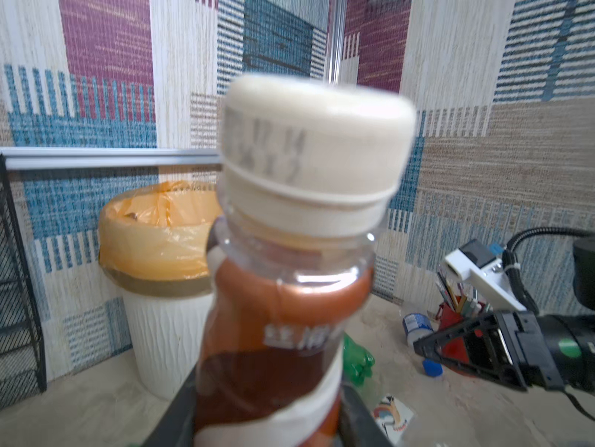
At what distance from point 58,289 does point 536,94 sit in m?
0.979

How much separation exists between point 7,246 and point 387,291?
35.46 inches

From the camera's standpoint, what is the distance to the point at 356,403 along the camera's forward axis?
71 mm

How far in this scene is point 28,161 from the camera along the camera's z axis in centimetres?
31.8

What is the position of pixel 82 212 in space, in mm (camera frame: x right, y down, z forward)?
(-396, -19, 412)

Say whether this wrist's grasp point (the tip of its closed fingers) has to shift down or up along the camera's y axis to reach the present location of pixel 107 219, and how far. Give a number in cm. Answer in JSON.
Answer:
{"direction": "up", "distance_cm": 5.4}

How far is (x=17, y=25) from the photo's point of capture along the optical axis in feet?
0.964

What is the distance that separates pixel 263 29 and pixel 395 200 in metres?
0.558

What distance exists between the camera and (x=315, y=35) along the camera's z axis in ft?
2.414

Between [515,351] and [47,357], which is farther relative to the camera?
[47,357]

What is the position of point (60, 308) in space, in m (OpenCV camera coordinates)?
(-0.440, 0.149, 0.415)

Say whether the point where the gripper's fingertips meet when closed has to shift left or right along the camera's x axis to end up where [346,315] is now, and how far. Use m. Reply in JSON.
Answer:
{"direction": "right", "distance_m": 0.023}

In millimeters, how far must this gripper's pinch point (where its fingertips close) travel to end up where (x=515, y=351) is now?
287

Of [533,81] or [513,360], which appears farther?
[533,81]

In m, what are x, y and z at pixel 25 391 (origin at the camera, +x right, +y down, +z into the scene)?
(-0.462, 0.268, 0.374)

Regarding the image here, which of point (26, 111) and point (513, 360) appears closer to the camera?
point (513, 360)

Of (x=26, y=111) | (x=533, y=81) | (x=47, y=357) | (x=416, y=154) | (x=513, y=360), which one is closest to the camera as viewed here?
(x=513, y=360)

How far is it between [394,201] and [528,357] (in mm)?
540

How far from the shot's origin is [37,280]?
38.3cm

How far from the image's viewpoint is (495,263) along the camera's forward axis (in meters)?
0.330

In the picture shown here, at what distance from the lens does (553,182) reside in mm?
564

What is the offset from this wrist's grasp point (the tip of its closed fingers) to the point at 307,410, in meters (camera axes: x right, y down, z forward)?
(0.015, -0.008, -0.035)

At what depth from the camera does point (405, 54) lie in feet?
2.230

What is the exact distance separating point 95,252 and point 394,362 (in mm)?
642

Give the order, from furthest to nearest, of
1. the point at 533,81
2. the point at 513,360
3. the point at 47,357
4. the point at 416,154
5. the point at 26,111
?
1. the point at 416,154
2. the point at 533,81
3. the point at 47,357
4. the point at 26,111
5. the point at 513,360

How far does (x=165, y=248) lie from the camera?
311 mm

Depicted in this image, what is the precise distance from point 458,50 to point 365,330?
25.37 inches
